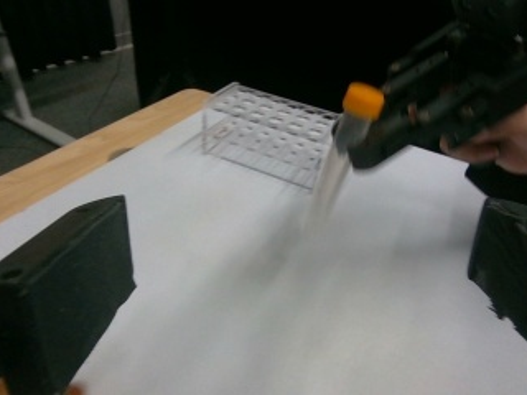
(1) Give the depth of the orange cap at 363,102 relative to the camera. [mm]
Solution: The orange cap at 363,102 sits about 197 millimetres away.
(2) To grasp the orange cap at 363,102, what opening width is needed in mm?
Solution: About 21 millimetres across.
